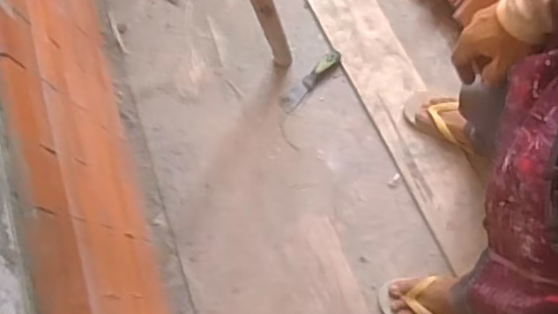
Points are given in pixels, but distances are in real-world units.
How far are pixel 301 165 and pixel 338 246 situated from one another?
0.631 feet

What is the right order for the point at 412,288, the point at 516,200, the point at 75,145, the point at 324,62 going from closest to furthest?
the point at 516,200 < the point at 75,145 < the point at 412,288 < the point at 324,62

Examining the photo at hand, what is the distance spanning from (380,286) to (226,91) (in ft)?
1.819

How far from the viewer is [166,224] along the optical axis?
1.380 m

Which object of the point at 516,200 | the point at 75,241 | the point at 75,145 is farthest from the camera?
the point at 75,145

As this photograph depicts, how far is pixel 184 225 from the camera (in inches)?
53.76

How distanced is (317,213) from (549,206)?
2.974 feet

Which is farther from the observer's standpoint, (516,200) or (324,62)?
(324,62)

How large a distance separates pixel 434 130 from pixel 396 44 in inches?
9.04

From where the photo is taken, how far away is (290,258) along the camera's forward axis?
1.318 m

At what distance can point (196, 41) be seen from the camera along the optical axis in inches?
57.48

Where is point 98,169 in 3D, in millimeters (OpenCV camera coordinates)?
(-330, 20, 1151)

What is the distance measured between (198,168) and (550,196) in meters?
1.031

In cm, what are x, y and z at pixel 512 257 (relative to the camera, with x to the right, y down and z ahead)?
(19.0, 8.0, 49.8)

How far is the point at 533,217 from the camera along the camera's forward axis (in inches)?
18.22

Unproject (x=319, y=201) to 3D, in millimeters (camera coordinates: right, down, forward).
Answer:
(90, 93, 1338)

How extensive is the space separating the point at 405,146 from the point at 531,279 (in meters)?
0.896

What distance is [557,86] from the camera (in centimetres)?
47.3

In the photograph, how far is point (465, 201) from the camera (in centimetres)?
131.4

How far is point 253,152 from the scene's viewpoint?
139.0cm

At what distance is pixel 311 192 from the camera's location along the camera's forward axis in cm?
134.3

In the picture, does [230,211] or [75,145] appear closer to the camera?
[75,145]

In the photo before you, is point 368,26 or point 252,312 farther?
point 368,26
